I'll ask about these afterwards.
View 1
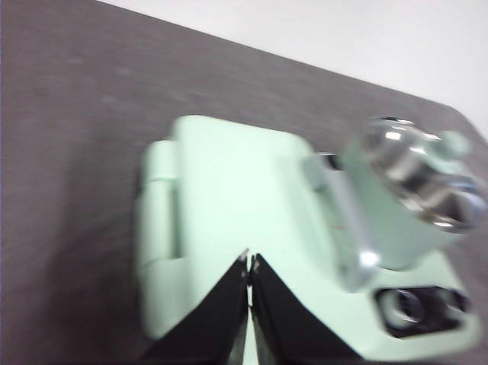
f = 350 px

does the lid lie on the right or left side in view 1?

right

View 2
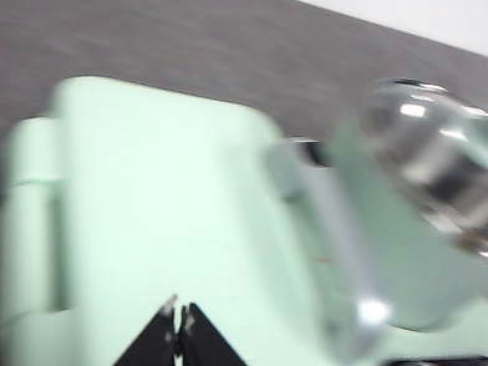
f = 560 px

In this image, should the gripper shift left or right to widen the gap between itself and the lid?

left

